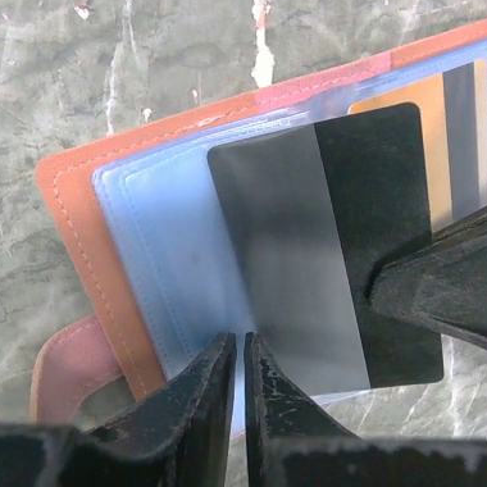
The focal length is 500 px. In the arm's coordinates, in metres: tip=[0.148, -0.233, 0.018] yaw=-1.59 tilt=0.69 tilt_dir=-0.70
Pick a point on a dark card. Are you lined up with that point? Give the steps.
Dark card: pixel (362, 232)
Going straight down, the gripper lands at: (245, 333)
Gap right in the image: about 0.025 m
Gap up in the image: about 0.035 m
Image right, in the arm's axes = (cos(yaw), sin(yaw)) = (cos(-1.59), sin(-1.59)) = (-0.019, -1.000)
Image up, in the arm's axes = (-sin(yaw), cos(yaw)) = (1.000, -0.019)
Move = gap right * image right + gap up * image up = 0.025 * (-0.019, -1.000) + 0.035 * (1.000, -0.019) = (0.035, -0.026) m
Target = tip + move = (0.148, -0.233) + (0.035, -0.026) = (0.183, -0.259) m
Distance to move = sqrt(0.035^2 + (-0.026)^2) = 0.044 m
Lined up (within 0.02 m)? 0.044 >= 0.02, so no
